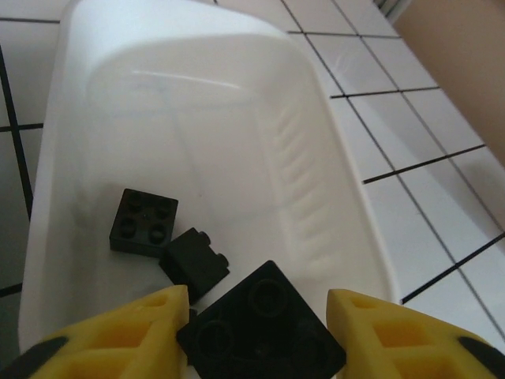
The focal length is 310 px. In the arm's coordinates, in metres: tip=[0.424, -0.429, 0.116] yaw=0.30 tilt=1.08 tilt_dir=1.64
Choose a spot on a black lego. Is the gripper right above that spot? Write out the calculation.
Black lego: pixel (264, 320)
Going straight down, the gripper lands at: (255, 305)
Error right in the picture ≈ -0.003 m
Error up in the picture ≈ -0.006 m
Picture right, in the arm's axes = (cos(yaw), sin(yaw)) = (cos(0.30), sin(0.30)) = (0.955, 0.296)
Picture up, in the arm's axes = (-sin(yaw), cos(yaw)) = (-0.296, 0.955)
Move = error right * picture right + error up * picture up = -0.003 * (0.955, 0.296) + (-0.006) * (-0.296, 0.955) = (-0.001, -0.007) m
Goal = tip + move = (0.424, -0.429) + (-0.001, -0.007) = (0.423, -0.436) m
Length of the move = sqrt((-0.001)^2 + (-0.007)^2) = 0.007 m
Lined up (within 0.02 m)? 0.007 < 0.02, so yes
